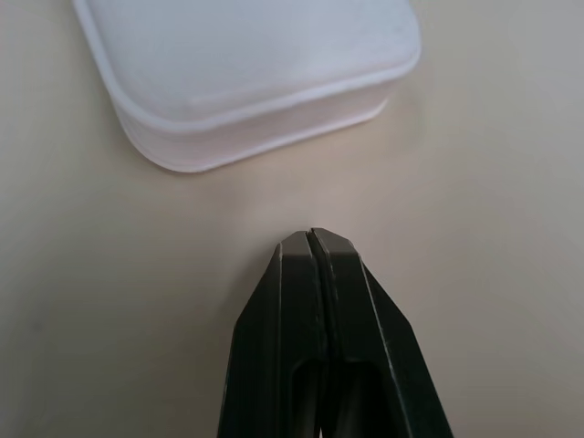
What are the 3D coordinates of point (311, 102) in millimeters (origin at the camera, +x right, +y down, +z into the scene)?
(6, -29, 91)

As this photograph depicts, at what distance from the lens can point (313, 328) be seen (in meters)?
0.059

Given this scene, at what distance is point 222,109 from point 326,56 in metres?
0.030

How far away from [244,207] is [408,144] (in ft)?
0.193

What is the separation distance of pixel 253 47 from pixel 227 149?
26 millimetres

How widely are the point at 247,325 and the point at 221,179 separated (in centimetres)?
5.2

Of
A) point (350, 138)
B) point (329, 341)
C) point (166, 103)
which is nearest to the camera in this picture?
point (329, 341)

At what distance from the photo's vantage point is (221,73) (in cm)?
8.4

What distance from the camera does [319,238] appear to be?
8.1cm

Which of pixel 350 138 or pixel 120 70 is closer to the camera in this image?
pixel 120 70

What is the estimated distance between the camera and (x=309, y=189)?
108 millimetres

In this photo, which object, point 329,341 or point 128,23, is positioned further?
point 128,23

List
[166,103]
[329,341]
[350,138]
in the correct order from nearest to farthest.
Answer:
[329,341], [166,103], [350,138]

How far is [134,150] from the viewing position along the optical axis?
99mm

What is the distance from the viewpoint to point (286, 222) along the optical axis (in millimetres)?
104

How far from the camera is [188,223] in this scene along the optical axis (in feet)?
0.322

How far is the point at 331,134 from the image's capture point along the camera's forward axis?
0.113 metres

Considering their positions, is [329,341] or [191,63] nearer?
[329,341]

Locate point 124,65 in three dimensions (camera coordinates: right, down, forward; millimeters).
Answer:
(-37, -35, 81)

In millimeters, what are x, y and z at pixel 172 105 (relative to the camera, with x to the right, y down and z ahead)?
(-26, -25, 80)

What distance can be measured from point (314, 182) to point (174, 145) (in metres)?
0.042

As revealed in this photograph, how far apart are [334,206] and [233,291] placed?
39 mm

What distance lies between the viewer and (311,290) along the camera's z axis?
6.6 cm
